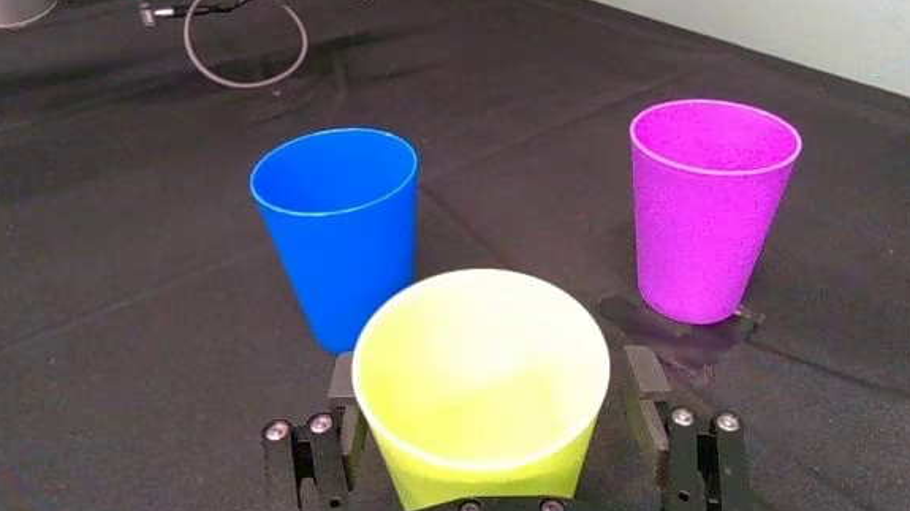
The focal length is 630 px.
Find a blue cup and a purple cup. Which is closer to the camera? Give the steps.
Blue cup: pixel (334, 192), depth ≈ 27.4 cm
Purple cup: pixel (690, 212), depth ≈ 23.1 cm
Comparison: 23.1 < 27.4
Closer: purple cup
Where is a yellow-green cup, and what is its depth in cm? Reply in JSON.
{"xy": [483, 366], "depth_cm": 18.6}
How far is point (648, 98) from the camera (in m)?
0.458
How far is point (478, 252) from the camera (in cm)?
32.0
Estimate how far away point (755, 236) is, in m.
0.238
